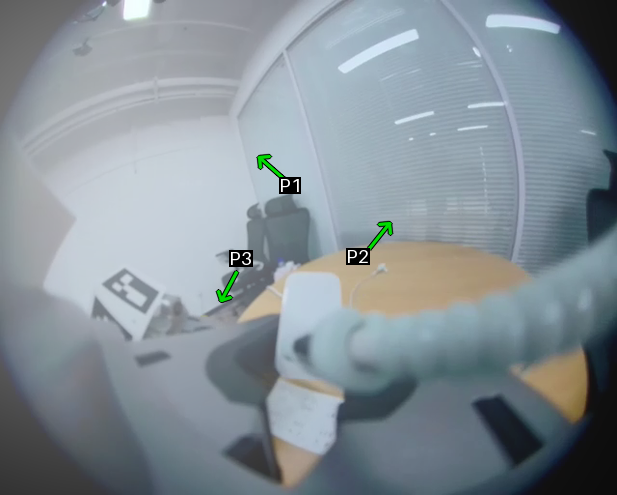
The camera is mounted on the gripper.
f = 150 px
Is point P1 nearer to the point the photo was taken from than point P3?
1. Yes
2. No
1. Yes
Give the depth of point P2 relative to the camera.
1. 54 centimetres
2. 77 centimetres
2. 77 centimetres
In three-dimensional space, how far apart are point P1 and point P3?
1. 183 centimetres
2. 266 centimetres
1. 183 centimetres
